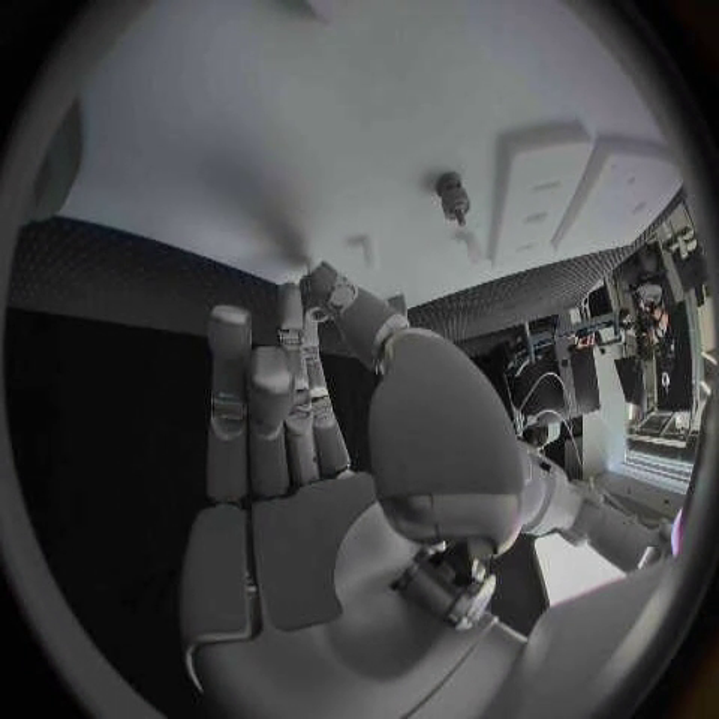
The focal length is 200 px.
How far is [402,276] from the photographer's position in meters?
0.174

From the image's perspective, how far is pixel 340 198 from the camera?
8.9 centimetres

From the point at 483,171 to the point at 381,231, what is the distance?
66 millimetres

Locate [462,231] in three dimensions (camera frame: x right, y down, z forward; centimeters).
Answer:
(7.5, -7.1, 11.8)

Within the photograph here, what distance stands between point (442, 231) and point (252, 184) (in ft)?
0.380

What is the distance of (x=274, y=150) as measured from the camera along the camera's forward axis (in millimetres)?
59

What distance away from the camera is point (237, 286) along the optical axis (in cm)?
15.3

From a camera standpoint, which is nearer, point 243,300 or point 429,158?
point 429,158

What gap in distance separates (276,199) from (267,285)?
90 millimetres

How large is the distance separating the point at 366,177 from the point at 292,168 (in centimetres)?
3.3

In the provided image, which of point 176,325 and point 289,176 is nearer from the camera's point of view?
point 289,176

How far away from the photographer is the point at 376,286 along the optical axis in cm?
18.7

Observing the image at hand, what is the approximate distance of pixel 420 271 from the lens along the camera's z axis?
0.170 m

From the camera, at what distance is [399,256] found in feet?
0.476

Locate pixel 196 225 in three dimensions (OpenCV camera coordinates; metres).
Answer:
(-0.082, -0.056, 0.078)

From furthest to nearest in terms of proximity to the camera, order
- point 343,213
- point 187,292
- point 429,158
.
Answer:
point 187,292, point 343,213, point 429,158

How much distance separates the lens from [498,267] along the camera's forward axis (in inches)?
6.62

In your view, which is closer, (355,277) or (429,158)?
(429,158)

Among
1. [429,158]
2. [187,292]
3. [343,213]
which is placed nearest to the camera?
[429,158]

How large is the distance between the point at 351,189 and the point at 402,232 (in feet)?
0.154

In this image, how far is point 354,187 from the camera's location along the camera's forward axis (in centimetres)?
8.4

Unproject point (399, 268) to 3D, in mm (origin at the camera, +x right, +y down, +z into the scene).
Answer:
(38, -61, 162)
